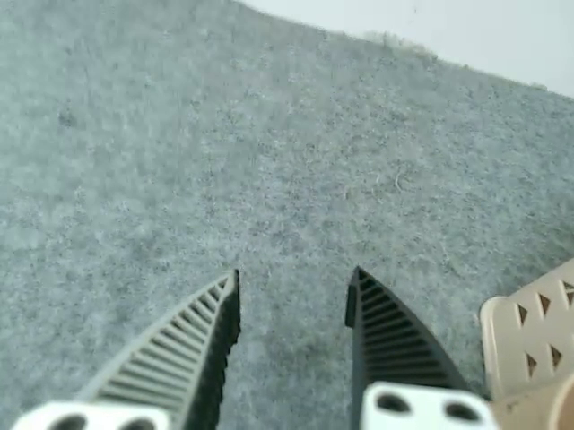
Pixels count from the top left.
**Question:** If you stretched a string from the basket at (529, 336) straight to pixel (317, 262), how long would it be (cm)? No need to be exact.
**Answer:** Approximately 10 cm

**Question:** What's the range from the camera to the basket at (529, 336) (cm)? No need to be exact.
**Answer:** Approximately 19 cm

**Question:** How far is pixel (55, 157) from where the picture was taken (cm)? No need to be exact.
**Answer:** Approximately 23 cm

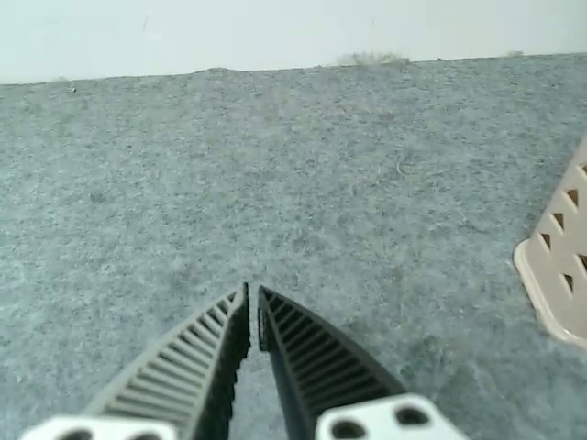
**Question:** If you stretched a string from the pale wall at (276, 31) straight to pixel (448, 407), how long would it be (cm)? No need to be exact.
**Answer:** Approximately 34 cm

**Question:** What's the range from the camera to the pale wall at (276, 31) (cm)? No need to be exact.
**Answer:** Approximately 39 cm

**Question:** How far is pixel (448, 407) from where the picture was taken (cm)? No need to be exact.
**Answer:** Approximately 18 cm

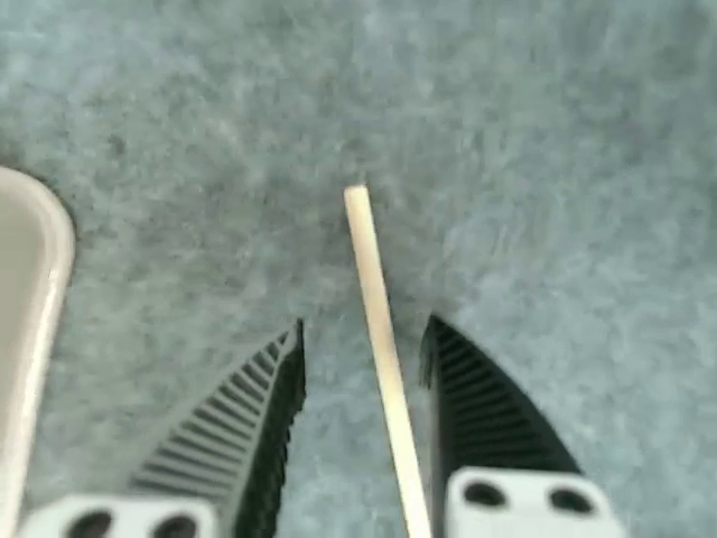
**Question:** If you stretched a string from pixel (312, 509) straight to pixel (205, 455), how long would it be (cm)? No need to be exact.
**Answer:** Approximately 9 cm

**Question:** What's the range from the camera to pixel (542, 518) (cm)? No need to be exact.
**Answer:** Approximately 7 cm

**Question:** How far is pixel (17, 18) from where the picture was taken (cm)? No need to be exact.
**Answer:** Approximately 14 cm

